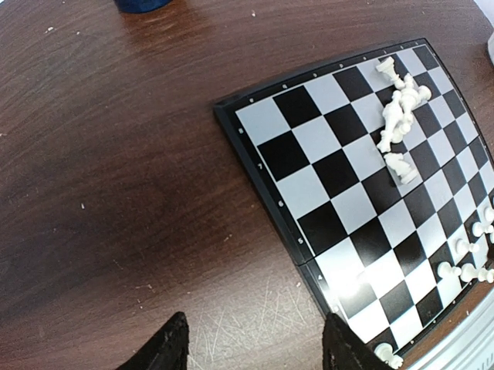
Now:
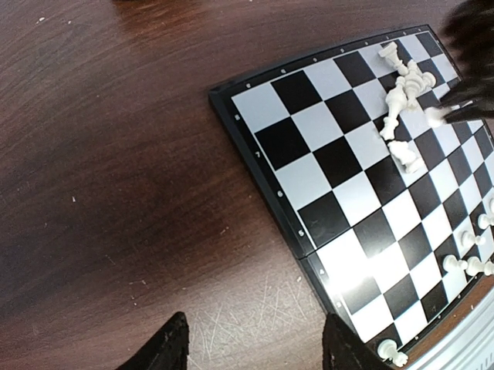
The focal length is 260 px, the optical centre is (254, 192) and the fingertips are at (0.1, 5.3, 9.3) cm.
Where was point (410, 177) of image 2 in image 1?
[405, 188]
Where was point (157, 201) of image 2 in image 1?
[164, 209]
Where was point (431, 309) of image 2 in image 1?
[426, 314]
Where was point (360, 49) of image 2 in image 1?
[359, 64]
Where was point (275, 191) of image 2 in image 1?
[276, 201]
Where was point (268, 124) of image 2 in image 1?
[270, 137]
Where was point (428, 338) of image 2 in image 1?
[423, 342]
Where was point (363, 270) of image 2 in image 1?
[360, 277]
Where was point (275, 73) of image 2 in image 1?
[277, 88]
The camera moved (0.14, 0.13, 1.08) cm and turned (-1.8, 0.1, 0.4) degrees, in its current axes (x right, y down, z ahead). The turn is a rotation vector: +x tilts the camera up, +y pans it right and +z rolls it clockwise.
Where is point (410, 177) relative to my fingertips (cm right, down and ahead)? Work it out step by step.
In image 1: (405, 188)
Lens distortion: too large to triangulate
Depth by eye ≈ 19.4 cm
Right of the camera ≈ 13.3 cm
Down from the camera ≈ -1.2 cm
Offset = (right, down, depth) - fingertips = (13.3, -1.2, 19.4) - (0.1, 5.3, 9.3) = (13.2, -6.5, 10.1) cm
Between the fingers? no
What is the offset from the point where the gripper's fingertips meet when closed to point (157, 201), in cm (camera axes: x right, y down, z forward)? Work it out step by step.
In image 1: (164, 209)
Lens distortion: small
With the camera's turn undone = (164, 209) rotated by (1.8, -0.1, -0.4) degrees = (164, 201)
Disparity in x = 164 - 157 = 7 px, too small to triangulate
Depth by eye ≈ 18.9 cm
Right of the camera ≈ -7.3 cm
Down from the camera ≈ 0.7 cm
Offset = (right, down, depth) - fingertips = (-7.3, 0.7, 18.9) - (0.1, 5.3, 9.3) = (-7.4, -4.6, 9.6) cm
Between the fingers? no
